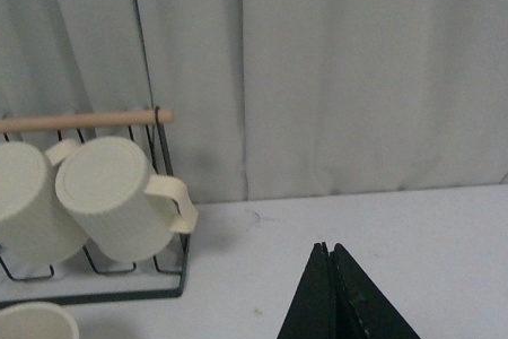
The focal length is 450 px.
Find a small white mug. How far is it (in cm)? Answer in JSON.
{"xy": [3, 190], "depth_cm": 35.2}
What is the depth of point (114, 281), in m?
0.47
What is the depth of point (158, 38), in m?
0.42
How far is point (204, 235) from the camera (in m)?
0.54
